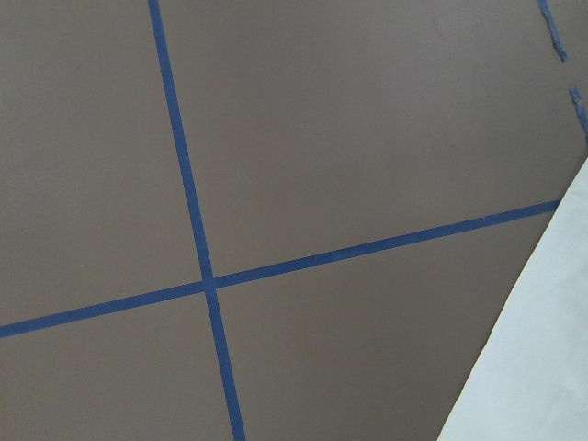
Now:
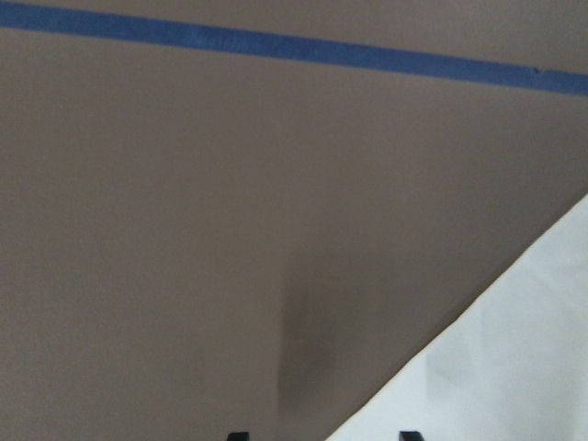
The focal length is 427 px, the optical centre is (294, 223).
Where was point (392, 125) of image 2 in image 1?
[429, 264]
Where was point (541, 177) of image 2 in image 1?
[503, 264]
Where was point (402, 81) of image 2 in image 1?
[426, 243]
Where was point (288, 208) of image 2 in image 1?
[397, 314]
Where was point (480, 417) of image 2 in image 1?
[517, 384]
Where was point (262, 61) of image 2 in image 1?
[365, 256]
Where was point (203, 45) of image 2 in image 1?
[340, 258]
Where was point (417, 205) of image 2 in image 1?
[452, 295]
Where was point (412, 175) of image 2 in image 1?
[445, 283]
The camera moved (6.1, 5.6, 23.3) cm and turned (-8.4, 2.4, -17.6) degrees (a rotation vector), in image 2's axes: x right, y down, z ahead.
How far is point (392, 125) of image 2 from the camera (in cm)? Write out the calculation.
In image 1: (429, 264)
Lens distortion: small
With the camera's turn undone = (429, 264) rotated by (8.4, -2.4, 17.6) degrees = (400, 237)
Parallax in y = 237 - 125 = 112 px
Pixels from centre = 237 - 223 = 14 px
Depth = (focal length * move down - pixels from centre * move ahead) / parallax = (427 * 5.6 - 14 * 23.3) / 112 = (2391.2 - 326.2) / 112 = 2065 / 112 = 18.4 cm
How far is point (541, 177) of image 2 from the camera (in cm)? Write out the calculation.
In image 1: (503, 264)
Lens distortion: small
With the camera's turn undone = (503, 264) rotated by (8.4, -2.4, 17.6) degrees = (467, 259)
Parallax in y = 259 - 177 = 82 px
Pixels from centre = 259 - 223 = 36 px
Depth = (focal length * move down - pixels from centre * move ahead) / parallax = (427 * 5.6 - 36 * 23.3) / 82 = (2391.2 - 838.8) / 82 = 1552.4 / 82 = 18.9 cm
